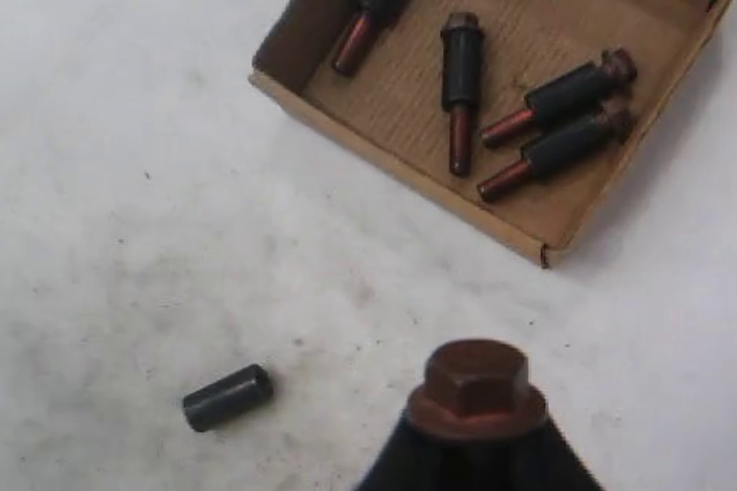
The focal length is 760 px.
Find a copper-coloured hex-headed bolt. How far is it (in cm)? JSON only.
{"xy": [569, 94], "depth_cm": 35.4}
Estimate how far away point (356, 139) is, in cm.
34.0
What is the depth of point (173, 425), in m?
0.357
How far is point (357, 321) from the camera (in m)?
0.359
